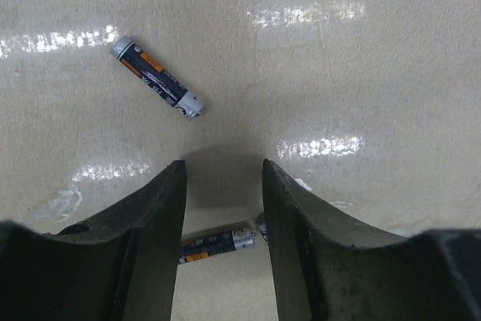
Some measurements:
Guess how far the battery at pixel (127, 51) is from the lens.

12.9 centimeters, roughly.

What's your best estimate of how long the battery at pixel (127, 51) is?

Maybe 4.3 centimeters.

